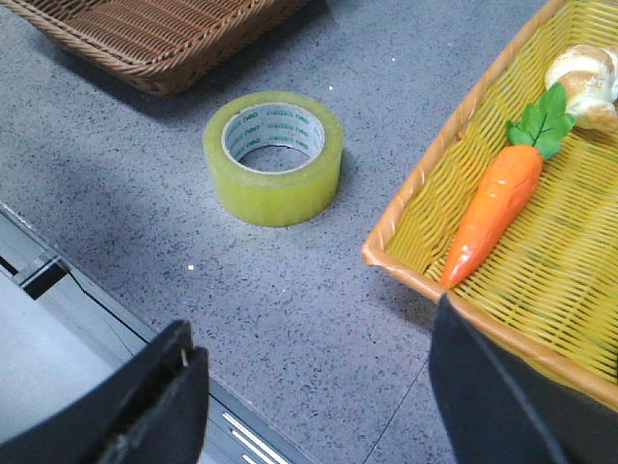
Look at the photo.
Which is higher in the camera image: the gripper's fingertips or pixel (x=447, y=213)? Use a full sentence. Pixel (x=447, y=213) is higher in the camera image.
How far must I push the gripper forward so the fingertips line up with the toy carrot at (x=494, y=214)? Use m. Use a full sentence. The approach depth from the fingertips to the toy carrot at (x=494, y=214) is about 0.230 meters.
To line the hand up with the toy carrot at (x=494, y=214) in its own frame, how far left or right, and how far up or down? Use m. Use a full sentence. The sideways and vertical offset from the gripper's axis to the toy carrot at (x=494, y=214) is 0.133 meters right and 0.046 meters down.
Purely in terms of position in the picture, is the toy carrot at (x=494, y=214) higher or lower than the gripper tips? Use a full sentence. In the picture, the toy carrot at (x=494, y=214) appears higher than the gripper tips.
